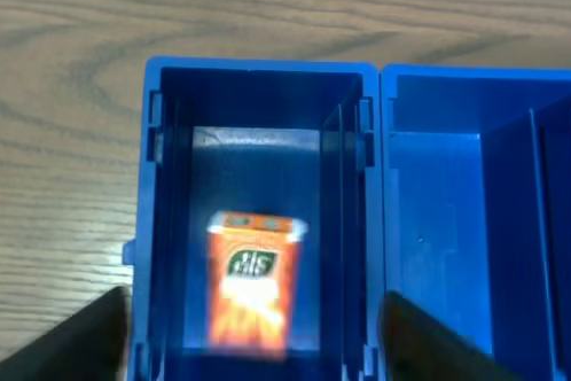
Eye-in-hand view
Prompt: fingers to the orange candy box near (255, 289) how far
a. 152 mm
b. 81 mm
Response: b.

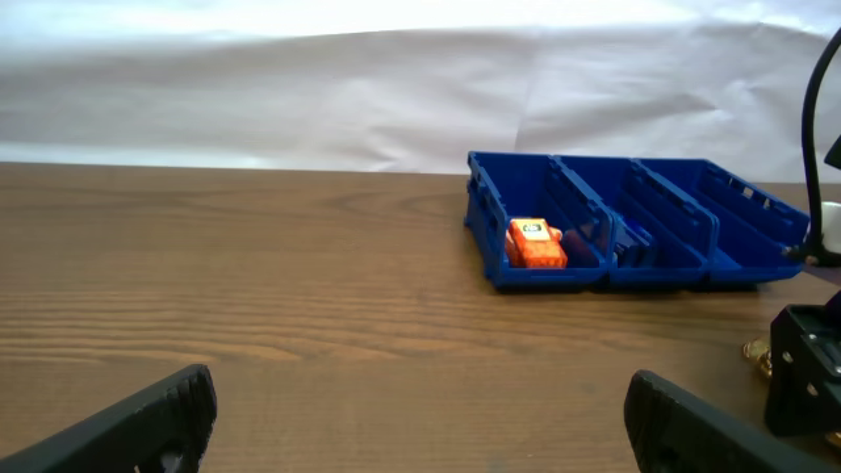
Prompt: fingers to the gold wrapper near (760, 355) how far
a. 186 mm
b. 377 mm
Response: b.

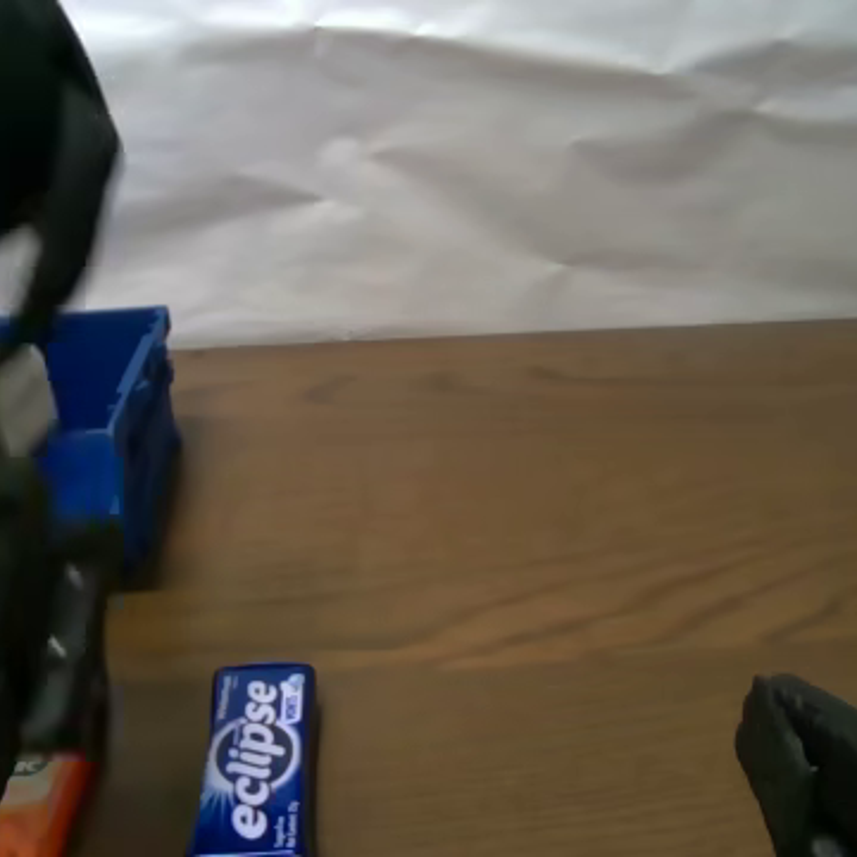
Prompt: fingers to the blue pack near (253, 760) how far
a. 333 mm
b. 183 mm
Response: b.

